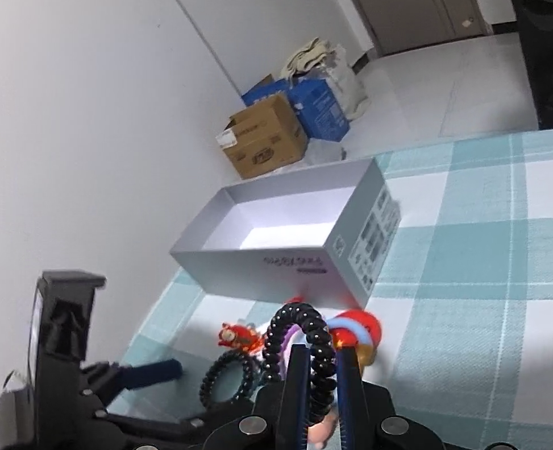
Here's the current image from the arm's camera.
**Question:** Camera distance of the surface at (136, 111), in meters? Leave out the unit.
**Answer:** 1.089

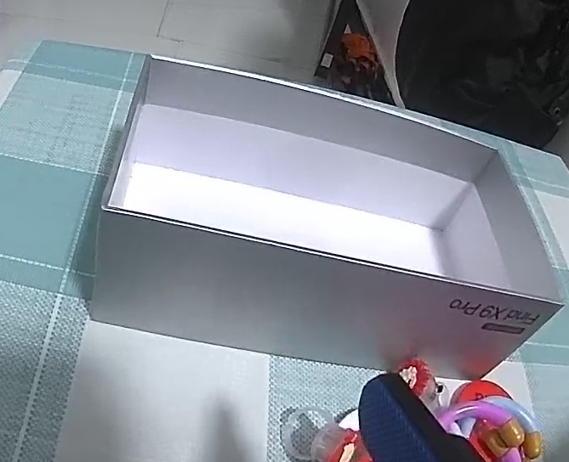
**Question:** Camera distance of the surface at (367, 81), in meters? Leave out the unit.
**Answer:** 1.157

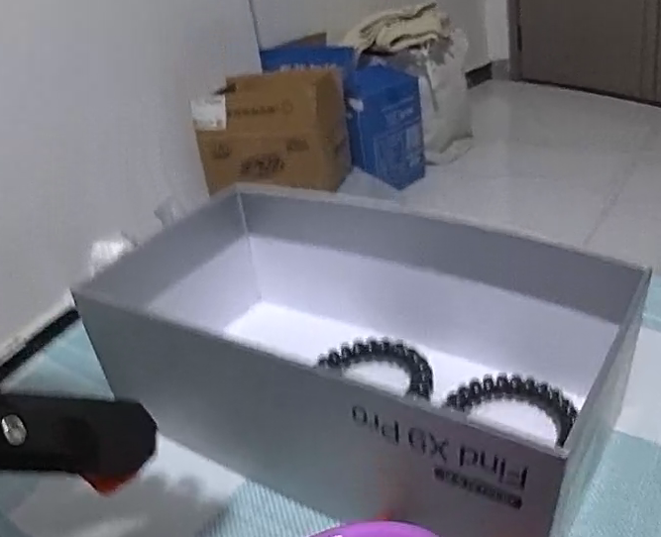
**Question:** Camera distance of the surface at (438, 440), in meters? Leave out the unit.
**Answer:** 0.135

